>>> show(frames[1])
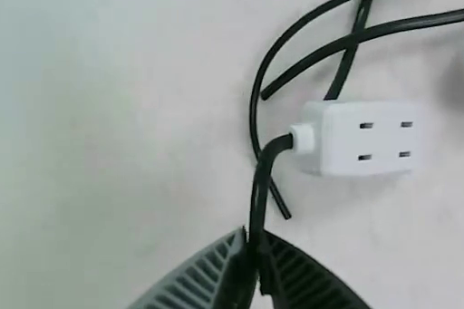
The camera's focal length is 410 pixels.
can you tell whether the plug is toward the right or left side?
right
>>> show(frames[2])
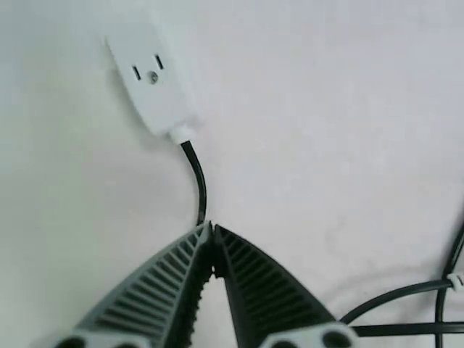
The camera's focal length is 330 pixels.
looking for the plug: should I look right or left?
left
